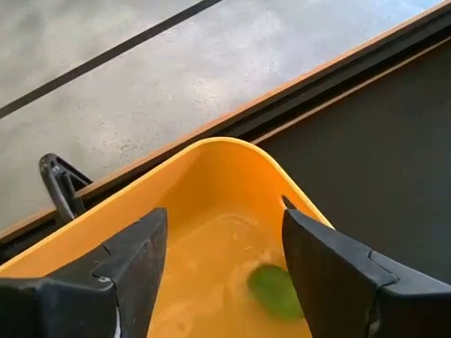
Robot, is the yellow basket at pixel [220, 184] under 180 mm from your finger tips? Yep.
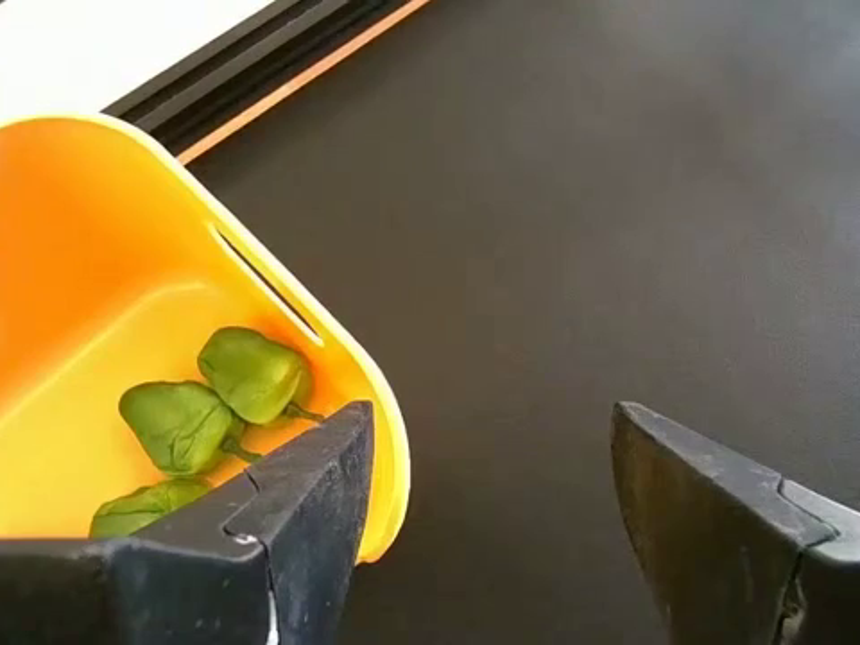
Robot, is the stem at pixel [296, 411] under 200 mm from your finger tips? Yep.
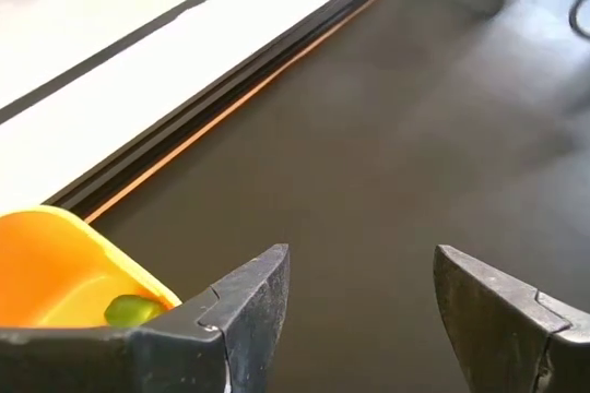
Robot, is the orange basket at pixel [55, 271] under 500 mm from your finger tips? Yep.
